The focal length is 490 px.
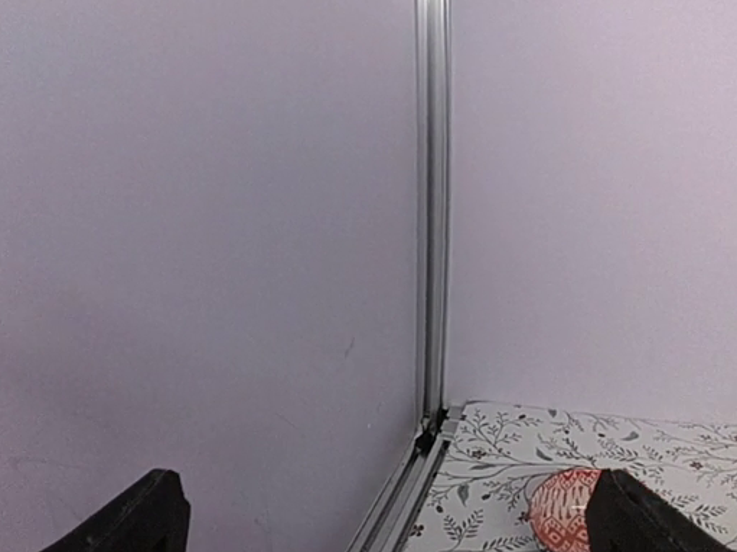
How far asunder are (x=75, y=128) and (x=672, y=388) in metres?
0.635

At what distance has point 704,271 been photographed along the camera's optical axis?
46.3 centimetres

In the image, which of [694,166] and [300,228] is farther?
[694,166]

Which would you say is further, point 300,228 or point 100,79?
point 300,228

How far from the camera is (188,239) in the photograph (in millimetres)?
225

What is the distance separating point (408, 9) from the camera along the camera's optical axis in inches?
17.72

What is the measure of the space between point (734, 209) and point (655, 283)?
4.92 inches

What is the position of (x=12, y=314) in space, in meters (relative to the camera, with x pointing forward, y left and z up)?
(0.142, 0.125, -0.015)

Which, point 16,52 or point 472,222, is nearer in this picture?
point 16,52

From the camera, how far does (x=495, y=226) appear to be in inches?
21.42

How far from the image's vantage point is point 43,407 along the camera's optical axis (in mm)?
156

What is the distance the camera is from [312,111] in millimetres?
315

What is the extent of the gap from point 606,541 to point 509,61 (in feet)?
1.628

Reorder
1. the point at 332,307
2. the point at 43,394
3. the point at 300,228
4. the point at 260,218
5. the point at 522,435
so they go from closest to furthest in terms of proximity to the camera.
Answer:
the point at 43,394 → the point at 260,218 → the point at 300,228 → the point at 332,307 → the point at 522,435

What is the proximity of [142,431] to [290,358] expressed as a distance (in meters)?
0.131

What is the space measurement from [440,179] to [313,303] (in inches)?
9.98

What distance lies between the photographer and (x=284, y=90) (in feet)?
0.921

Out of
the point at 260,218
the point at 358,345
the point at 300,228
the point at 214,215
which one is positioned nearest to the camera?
the point at 214,215

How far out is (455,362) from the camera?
621 millimetres

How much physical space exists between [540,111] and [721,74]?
210 millimetres

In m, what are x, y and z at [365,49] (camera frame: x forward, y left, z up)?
(0.375, 0.003, 0.186)

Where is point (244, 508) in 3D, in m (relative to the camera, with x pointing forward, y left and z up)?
(0.287, 0.080, -0.150)

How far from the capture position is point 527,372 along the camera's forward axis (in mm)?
587
